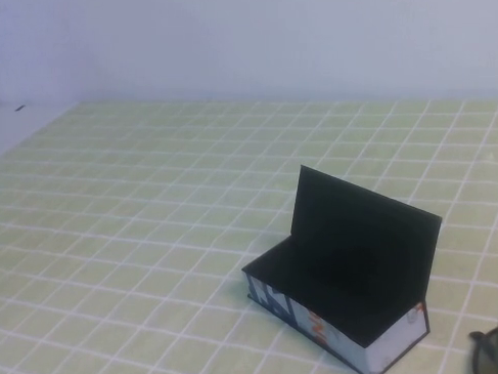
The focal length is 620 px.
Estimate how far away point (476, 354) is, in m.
0.485
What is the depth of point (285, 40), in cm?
93.8
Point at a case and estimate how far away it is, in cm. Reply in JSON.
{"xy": [346, 271], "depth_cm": 53.4}
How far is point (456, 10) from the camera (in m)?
0.792
